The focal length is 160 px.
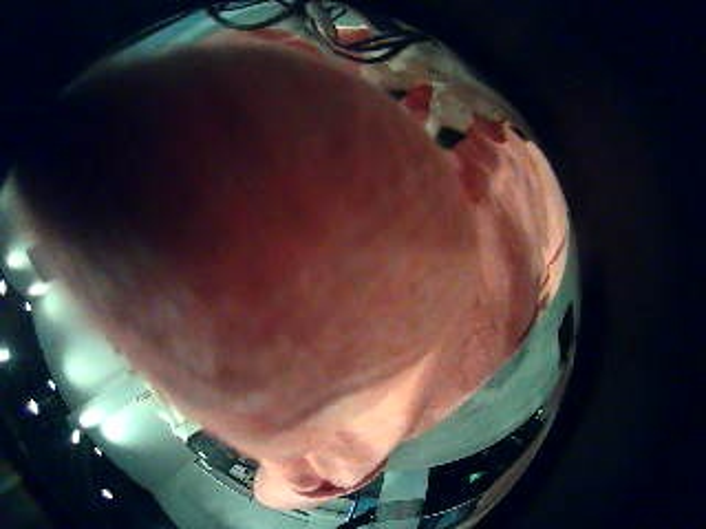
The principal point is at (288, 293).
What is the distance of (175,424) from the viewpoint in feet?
5.198

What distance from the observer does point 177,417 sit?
164.3 centimetres
